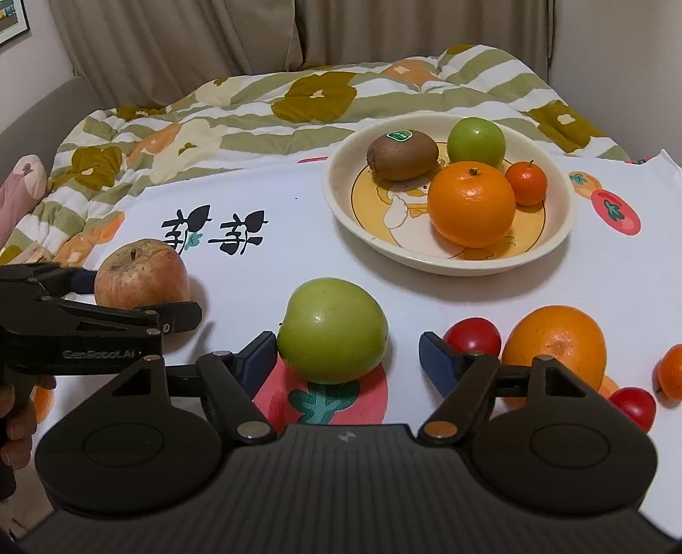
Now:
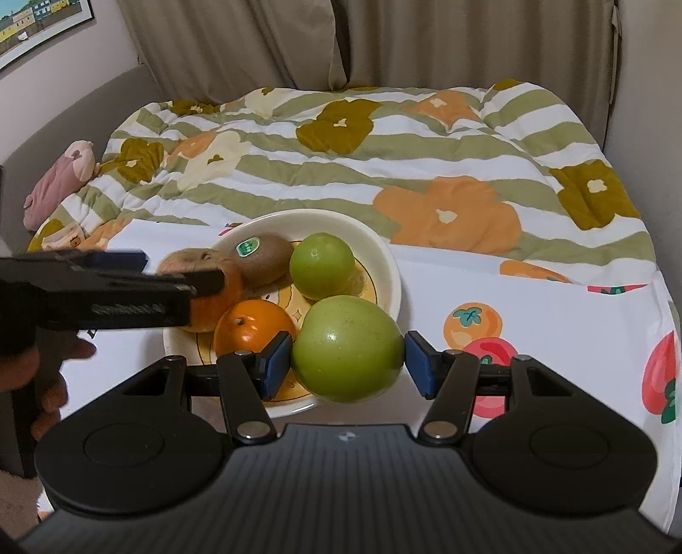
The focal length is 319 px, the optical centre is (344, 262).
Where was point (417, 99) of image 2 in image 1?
[377, 71]
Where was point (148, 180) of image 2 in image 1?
[110, 185]
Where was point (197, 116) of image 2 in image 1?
[147, 118]
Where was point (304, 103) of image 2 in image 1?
[267, 84]
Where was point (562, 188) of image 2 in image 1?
[538, 124]
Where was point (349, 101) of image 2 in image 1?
[319, 74]
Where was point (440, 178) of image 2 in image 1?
hidden
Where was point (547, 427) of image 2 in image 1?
on the gripper
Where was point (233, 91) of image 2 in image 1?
[178, 91]
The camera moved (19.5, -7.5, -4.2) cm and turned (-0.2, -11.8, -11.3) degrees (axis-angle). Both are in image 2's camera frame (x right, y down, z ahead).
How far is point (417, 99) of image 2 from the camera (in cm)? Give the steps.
In image 1: (377, 71)
Lens distortion: too large to triangulate
Depth by eye ~ 95.8 cm
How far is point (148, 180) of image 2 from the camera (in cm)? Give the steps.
In image 1: (110, 185)
Lens distortion: too large to triangulate
Depth by eye ~ 93.0 cm
